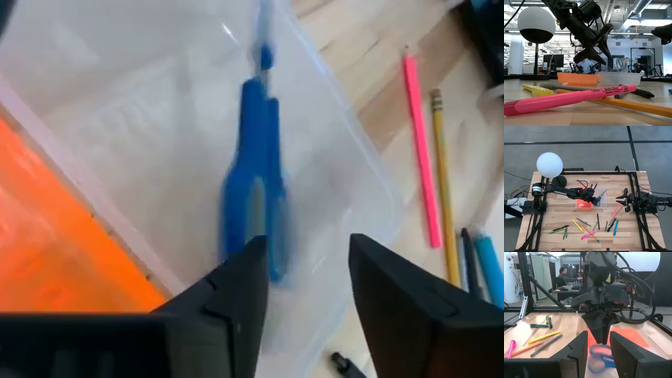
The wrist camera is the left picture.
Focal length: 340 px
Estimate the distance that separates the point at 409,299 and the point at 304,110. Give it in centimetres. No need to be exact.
17 cm.
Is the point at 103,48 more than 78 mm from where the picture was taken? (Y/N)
Y.
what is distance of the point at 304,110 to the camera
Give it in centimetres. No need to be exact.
22 cm.
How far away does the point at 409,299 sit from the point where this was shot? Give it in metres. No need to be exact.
0.06 m.
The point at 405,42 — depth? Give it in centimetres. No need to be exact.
29 cm.
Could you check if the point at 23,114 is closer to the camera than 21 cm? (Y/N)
Y.
